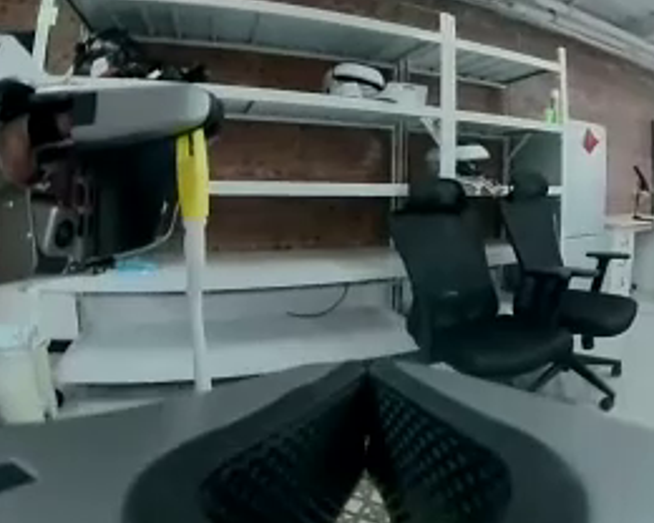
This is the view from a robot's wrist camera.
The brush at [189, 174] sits twenty-two centimetres from the camera.
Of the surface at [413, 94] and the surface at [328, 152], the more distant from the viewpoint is the surface at [328, 152].
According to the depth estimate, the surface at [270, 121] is two hundred twenty-four centimetres from the camera.
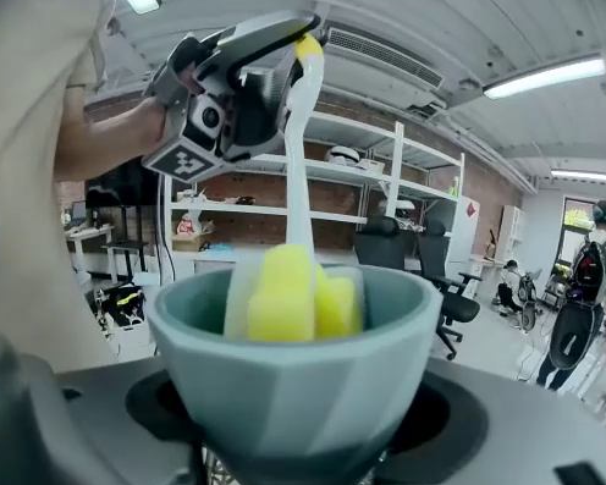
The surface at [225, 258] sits one hundred fifty-two centimetres from the camera.
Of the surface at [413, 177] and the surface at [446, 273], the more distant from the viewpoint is the surface at [413, 177].
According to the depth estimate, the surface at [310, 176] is two hundred eight centimetres from the camera.
